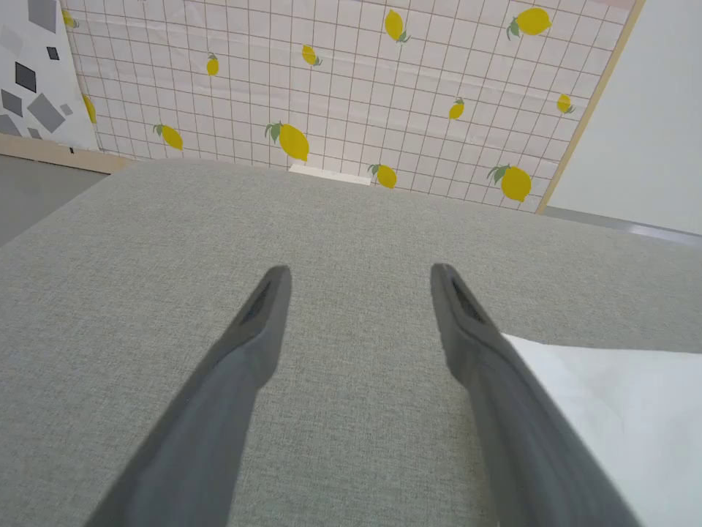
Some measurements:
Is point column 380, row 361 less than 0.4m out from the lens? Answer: Yes.
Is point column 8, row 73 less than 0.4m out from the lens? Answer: No.
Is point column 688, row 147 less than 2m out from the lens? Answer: Yes.
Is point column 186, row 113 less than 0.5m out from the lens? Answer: No.
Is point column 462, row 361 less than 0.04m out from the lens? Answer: No.
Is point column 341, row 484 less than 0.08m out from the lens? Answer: No.
